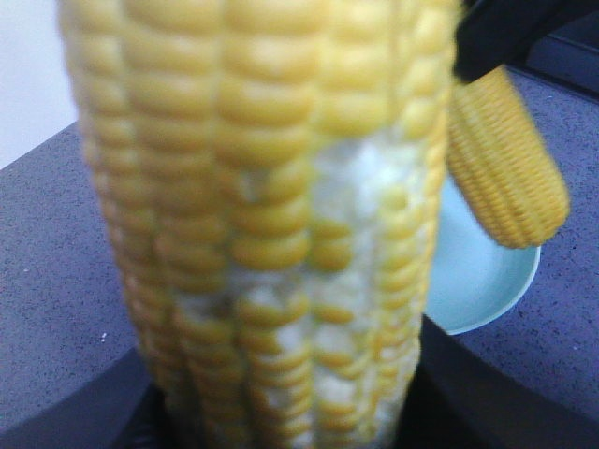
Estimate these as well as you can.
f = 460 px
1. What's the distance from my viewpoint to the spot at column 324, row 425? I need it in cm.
7.6
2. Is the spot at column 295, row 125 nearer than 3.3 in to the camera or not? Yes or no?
yes
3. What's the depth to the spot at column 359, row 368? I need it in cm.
7.3
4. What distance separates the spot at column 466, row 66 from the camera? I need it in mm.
218
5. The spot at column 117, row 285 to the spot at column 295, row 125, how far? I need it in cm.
40.9
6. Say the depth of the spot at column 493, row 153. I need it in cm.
21.4
